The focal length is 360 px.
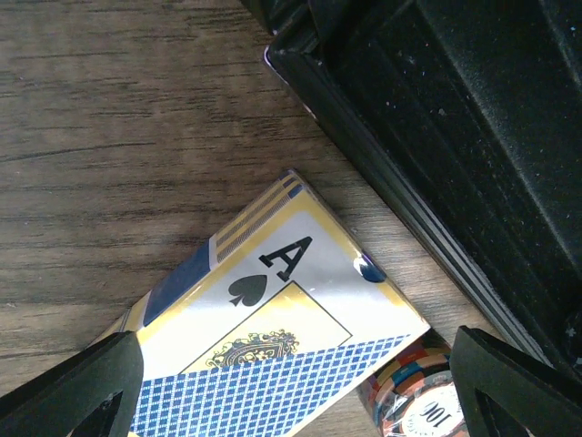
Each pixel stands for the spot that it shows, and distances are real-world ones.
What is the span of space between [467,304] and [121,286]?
0.126 m

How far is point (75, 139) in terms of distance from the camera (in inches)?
3.57

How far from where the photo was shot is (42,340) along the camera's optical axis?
0.109 m

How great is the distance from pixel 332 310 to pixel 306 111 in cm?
5.7

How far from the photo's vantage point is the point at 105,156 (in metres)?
0.093

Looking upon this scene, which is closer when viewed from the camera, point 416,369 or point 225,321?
point 225,321

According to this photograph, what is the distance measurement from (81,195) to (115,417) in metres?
0.057

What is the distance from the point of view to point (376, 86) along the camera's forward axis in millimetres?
96

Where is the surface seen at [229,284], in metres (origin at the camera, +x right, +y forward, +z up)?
(-0.017, 0.093, -0.016)

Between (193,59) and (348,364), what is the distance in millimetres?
98

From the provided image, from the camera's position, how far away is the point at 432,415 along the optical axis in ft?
0.401

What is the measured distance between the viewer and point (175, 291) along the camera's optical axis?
0.096 m

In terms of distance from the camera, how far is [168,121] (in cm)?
9.3

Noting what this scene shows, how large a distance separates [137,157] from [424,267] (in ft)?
0.330

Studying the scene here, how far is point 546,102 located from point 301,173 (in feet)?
0.251

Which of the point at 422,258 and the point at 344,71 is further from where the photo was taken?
the point at 422,258

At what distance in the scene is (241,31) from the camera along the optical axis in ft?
0.292

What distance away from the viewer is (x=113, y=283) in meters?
0.107

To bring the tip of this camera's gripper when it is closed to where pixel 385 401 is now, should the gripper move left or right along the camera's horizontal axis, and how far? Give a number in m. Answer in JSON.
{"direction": "right", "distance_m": 0.029}

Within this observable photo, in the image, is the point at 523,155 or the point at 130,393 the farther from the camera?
the point at 523,155

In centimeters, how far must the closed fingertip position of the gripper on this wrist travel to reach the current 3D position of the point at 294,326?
0.8

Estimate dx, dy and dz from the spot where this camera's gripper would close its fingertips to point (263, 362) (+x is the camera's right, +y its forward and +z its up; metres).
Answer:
(-0.010, 0.010, -0.007)

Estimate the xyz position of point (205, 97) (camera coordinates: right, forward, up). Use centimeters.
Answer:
(-2.3, 9.3, 3.2)

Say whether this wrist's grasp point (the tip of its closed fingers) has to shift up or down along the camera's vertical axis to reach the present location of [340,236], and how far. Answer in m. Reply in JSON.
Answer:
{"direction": "up", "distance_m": 0.031}

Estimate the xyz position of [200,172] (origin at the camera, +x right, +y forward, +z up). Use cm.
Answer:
(-2.6, 10.0, 1.4)
